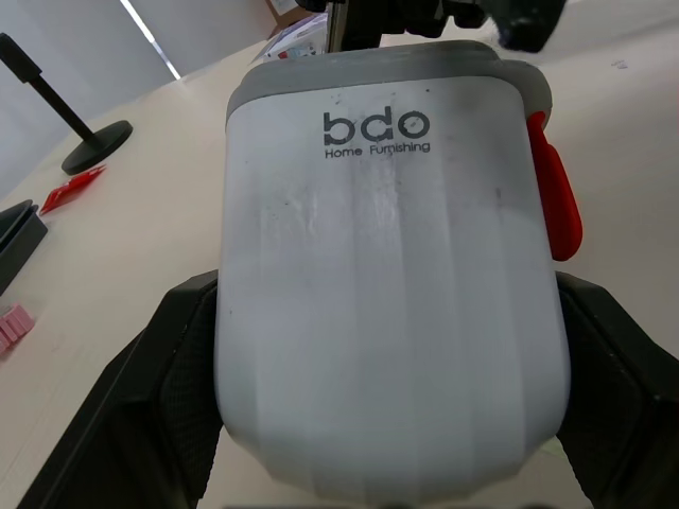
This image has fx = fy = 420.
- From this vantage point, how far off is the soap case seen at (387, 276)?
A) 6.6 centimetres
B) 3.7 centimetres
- A
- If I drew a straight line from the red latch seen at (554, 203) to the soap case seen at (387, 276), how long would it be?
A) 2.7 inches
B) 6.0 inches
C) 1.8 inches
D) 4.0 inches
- C
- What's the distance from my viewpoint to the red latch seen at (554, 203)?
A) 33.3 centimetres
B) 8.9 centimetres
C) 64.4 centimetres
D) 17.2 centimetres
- B
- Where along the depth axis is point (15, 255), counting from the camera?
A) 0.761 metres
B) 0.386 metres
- B
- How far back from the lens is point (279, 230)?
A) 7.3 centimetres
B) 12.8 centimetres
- A
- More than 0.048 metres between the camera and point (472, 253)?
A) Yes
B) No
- A
